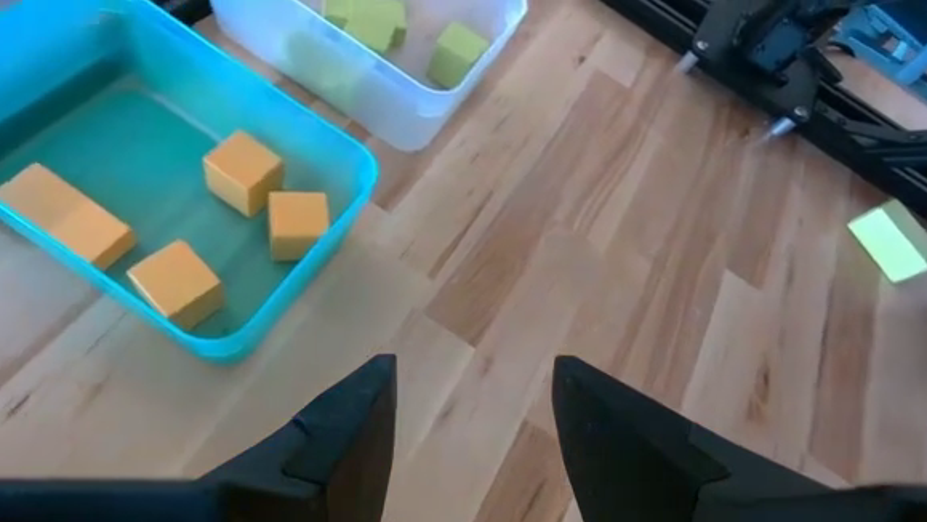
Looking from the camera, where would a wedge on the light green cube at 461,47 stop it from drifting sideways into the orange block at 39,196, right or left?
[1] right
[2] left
[2] left
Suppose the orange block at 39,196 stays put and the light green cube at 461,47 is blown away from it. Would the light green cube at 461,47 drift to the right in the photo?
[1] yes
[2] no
[1] yes
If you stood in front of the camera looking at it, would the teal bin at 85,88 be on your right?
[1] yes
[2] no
[1] yes
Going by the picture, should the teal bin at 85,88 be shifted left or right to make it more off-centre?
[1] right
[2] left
[2] left
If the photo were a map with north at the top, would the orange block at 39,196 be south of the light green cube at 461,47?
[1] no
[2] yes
[2] yes
